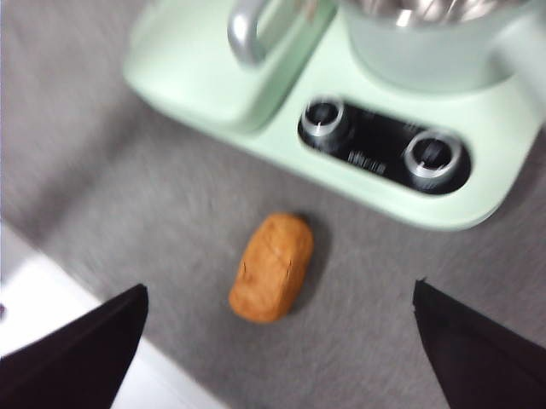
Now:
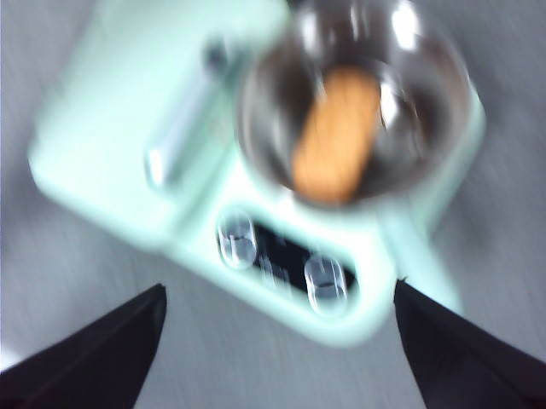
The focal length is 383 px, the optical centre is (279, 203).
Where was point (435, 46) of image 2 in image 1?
out of view
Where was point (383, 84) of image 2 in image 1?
out of view
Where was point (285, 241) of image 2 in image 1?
[378, 118]
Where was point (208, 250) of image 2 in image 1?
[289, 138]
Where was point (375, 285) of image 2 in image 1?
[496, 155]
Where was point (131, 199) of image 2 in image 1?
[213, 80]
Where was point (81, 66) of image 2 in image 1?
out of view
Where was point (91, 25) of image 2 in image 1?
out of view
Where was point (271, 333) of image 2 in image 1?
[358, 250]
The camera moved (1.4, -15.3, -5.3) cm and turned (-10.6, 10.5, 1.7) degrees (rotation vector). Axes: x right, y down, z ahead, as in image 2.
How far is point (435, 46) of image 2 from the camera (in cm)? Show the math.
In image 1: out of view, so can't triangulate
Depth by eye: about 24.0 cm
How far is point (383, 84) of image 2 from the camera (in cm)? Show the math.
In image 1: out of view, so can't triangulate
Depth by eye: about 25.9 cm
